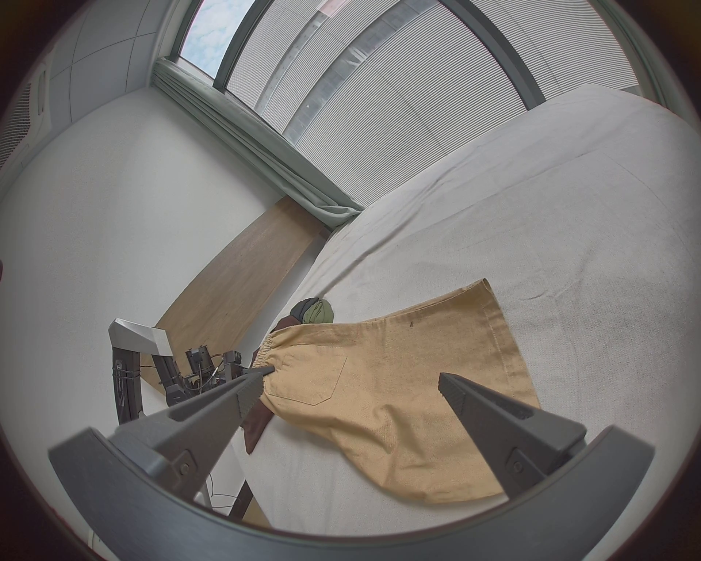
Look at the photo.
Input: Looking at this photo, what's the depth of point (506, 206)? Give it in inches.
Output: 12.1 inches.
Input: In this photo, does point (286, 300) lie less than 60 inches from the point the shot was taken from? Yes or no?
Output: Yes.
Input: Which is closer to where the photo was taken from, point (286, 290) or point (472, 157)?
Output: Point (472, 157).
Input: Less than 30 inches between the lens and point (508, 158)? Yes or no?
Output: Yes.
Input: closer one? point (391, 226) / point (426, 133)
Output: Point (391, 226).
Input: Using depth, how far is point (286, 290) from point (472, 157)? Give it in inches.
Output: 46.2 inches.
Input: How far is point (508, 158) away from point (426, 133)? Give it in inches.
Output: 25.3 inches.
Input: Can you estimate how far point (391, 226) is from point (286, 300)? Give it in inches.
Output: 30.2 inches.
